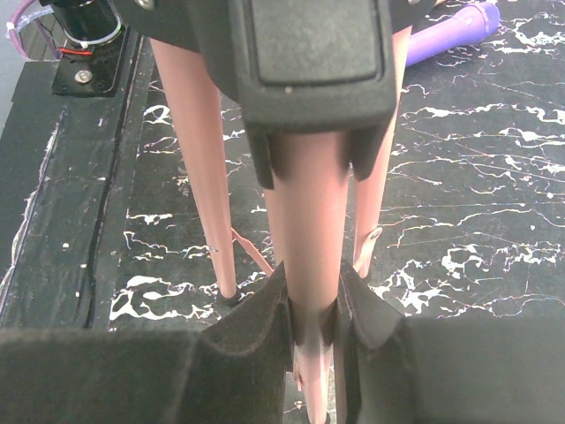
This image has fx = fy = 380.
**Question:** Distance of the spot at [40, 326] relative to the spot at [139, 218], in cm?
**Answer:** 12.4 centimeters

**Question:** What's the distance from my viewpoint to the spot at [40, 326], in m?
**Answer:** 0.353 meters

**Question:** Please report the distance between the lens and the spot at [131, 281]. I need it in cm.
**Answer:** 36.5 centimeters

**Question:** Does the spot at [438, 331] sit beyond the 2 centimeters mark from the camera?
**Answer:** Yes

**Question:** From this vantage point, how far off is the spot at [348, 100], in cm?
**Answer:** 5.5 centimeters

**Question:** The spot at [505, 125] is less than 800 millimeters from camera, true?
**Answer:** Yes

